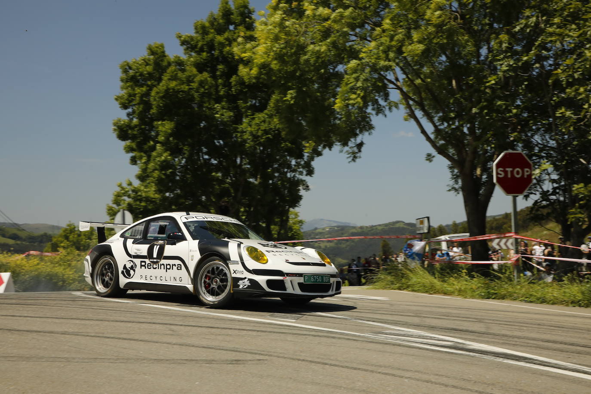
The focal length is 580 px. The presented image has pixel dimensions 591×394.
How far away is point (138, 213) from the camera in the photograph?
2689 centimetres

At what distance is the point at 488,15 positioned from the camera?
15078 mm

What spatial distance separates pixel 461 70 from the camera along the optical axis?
14.9 m

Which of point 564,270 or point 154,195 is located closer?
point 564,270

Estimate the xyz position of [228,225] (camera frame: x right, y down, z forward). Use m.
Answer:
(-1.06, 0.45, 9.23)

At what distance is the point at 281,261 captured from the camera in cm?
787

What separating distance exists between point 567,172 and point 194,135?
642 inches

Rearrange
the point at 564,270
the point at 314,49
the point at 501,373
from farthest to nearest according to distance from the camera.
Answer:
the point at 314,49, the point at 564,270, the point at 501,373

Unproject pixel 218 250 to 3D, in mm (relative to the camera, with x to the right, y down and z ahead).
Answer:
(-1062, 742, 8008)

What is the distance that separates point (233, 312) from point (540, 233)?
18.9 metres

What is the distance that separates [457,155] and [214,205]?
45.9 feet

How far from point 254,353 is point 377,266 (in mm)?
14831

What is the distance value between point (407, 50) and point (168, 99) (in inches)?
556

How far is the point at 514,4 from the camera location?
14094 mm

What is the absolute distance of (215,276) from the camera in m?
8.07

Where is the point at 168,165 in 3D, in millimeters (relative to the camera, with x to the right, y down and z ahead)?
(-5584, -1370, 25578)

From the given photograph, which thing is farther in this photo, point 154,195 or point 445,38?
point 154,195

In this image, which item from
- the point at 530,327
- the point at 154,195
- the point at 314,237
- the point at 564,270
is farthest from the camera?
the point at 154,195

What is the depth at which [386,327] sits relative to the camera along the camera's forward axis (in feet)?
22.2

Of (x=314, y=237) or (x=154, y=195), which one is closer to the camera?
(x=314, y=237)

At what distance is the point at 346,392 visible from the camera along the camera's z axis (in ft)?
12.8

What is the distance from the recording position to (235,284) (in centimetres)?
775

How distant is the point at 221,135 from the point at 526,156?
15430 mm
